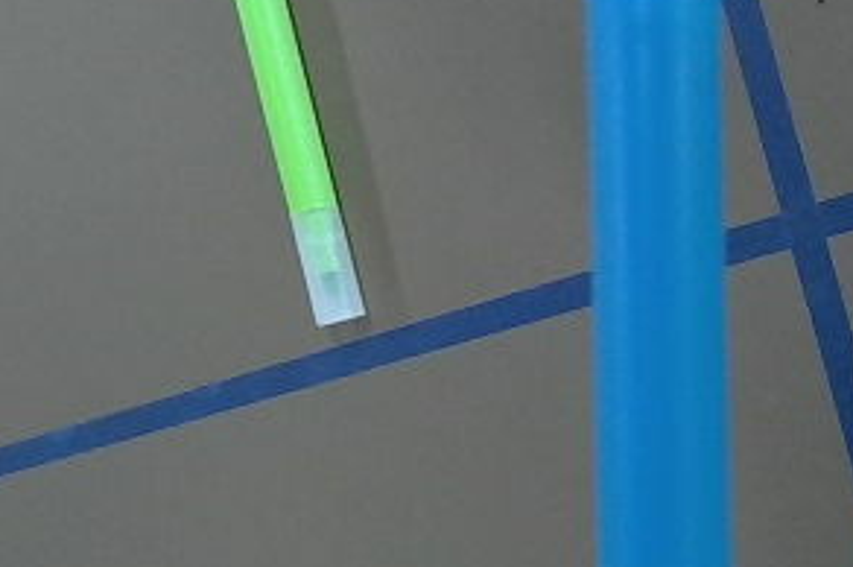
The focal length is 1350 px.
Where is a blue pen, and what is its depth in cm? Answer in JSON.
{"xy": [664, 480], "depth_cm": 14.2}
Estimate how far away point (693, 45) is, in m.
0.14
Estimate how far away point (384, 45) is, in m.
0.41
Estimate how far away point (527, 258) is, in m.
0.40
